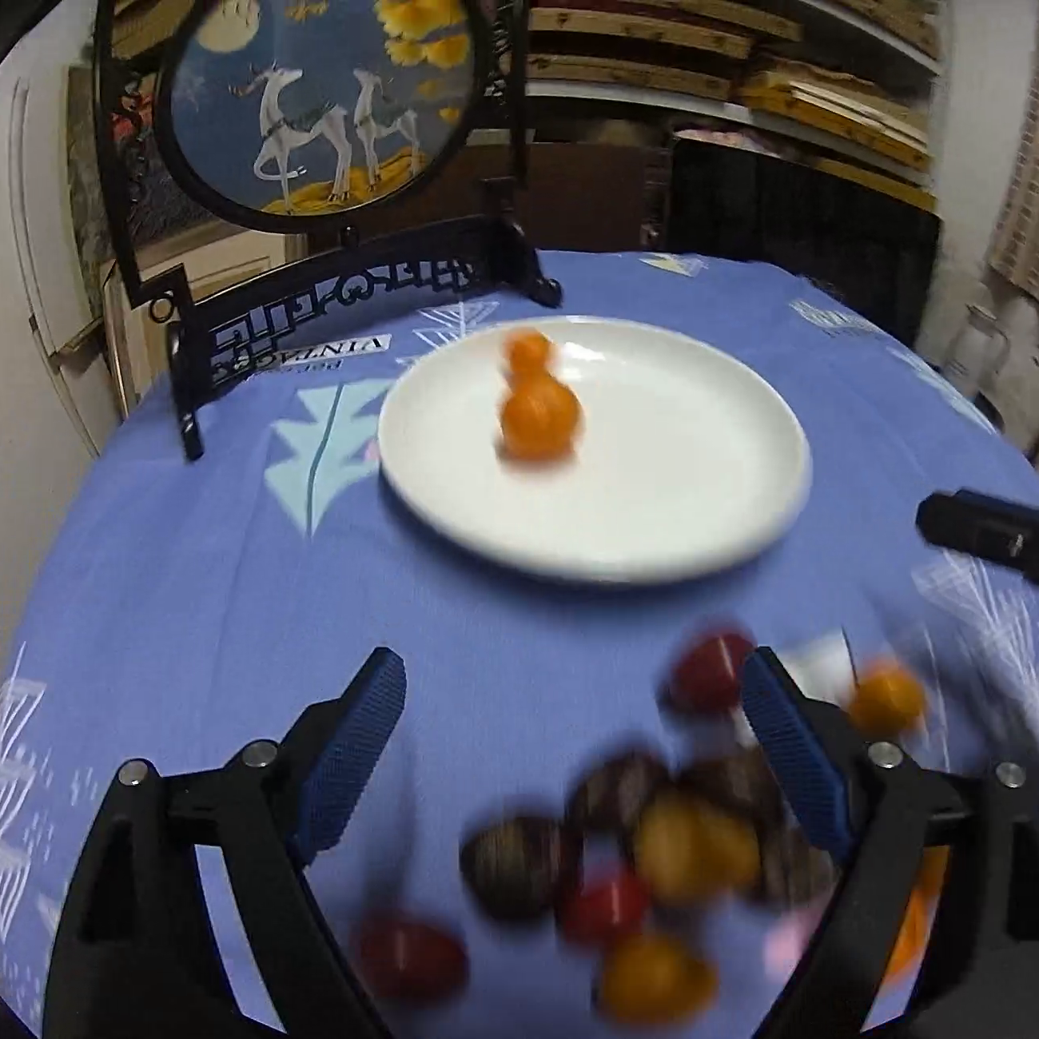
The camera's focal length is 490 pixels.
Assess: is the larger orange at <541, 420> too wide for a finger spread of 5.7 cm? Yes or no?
no
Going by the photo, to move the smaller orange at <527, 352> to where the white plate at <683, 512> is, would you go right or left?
right
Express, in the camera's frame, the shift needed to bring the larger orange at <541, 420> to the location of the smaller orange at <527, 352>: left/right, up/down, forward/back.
left: 1.3 cm, up: 5.9 cm, forward: 4.8 cm
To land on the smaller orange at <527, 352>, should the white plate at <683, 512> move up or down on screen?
up
